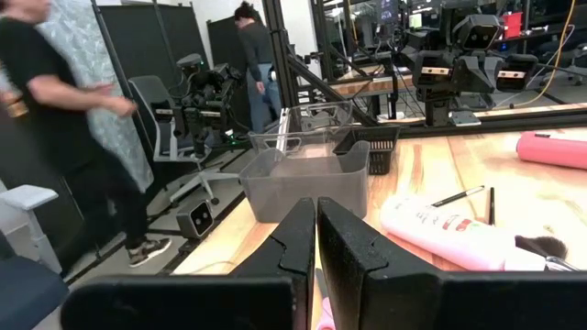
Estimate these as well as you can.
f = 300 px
> For alignment with the dark thin brush located at (545, 246), how much vertical motion in the tool frame does the gripper need?
0.135 m down
> For alignment with the bottle located at (475, 246), how much vertical motion in the tool frame does the gripper need?
0.121 m down
> How far do I need to slide sideways to line up with the dark thin brush located at (545, 246)?
0.258 m to the right
> Along the gripper's pointing direction, how far is the fingertip plane from the dark thin brush located at (545, 246)?
0.168 m
> Quick one: is the bottle located at (475, 246) leftward of the tool tip?
no
